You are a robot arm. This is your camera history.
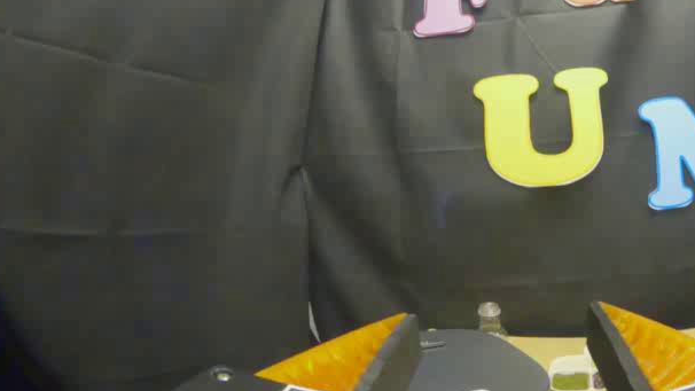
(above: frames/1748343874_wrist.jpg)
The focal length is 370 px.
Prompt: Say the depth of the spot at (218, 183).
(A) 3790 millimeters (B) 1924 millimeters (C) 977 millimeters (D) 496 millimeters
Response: C

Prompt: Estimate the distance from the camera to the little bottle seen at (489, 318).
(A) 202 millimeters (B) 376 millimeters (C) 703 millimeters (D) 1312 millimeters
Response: C

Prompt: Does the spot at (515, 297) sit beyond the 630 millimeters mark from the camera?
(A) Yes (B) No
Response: A

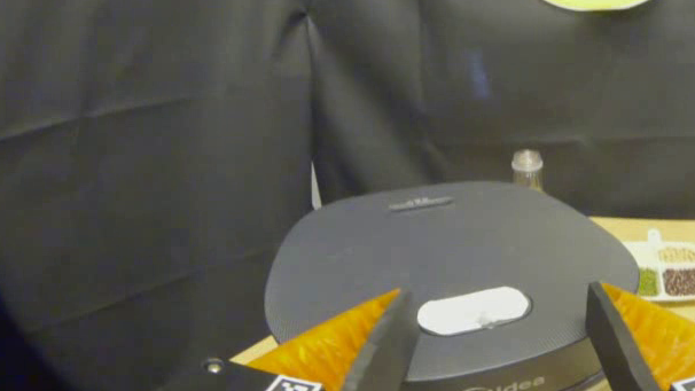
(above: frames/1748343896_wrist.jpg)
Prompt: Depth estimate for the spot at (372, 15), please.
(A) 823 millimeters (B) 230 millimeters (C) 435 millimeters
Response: A

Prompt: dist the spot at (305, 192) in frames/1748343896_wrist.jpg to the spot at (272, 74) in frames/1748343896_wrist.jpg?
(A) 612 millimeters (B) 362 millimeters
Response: B

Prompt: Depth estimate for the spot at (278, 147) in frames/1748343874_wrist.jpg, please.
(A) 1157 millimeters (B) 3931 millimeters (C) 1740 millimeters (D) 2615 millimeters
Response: A

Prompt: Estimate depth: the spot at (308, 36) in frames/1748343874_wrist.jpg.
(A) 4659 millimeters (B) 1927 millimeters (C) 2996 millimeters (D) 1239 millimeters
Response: D

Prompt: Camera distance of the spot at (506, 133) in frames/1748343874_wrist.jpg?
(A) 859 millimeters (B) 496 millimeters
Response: A

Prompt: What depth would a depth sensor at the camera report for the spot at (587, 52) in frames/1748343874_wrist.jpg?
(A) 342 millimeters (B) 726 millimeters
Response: B

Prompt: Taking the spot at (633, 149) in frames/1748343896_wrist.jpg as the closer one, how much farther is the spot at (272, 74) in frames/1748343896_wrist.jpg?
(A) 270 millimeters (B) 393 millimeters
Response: B

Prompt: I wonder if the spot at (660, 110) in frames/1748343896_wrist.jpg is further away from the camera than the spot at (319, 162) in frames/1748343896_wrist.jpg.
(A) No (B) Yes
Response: A

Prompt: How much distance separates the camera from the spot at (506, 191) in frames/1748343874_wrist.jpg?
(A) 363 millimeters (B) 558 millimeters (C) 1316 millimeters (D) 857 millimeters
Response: D

